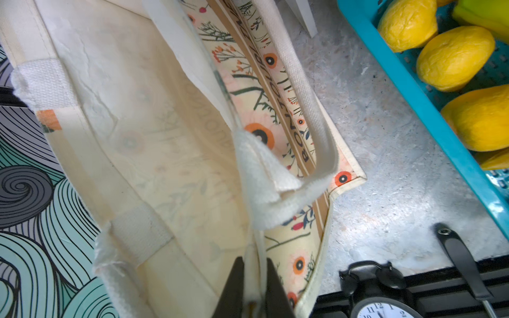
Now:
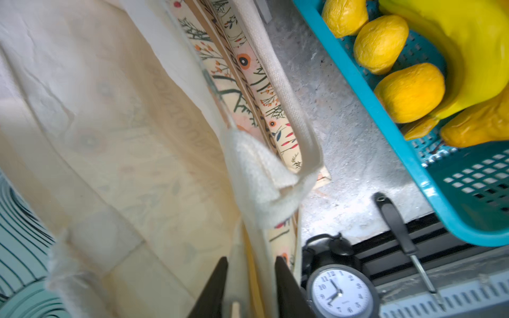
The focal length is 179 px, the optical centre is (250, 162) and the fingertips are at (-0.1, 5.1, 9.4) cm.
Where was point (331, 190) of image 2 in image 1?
[380, 216]
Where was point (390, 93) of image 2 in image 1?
[467, 119]
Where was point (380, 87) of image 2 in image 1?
[451, 110]
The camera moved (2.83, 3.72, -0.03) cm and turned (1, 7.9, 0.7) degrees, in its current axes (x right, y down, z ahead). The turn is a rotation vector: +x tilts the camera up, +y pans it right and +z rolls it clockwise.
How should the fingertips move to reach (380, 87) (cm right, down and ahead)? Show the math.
In image 1: (451, 110)
Lens distortion: small, but non-square pixels can throw off triangulation
Depth by eye ≈ 23.5 cm
Right of the camera ≈ 17.1 cm
Down from the camera ≈ -9.3 cm
Offset = (right, down, depth) - fingertips = (17.1, -9.3, 23.5) - (-0.1, 5.1, 9.4) = (17.2, -14.4, 14.1) cm
If I closed now, would that point be between the fingertips? no
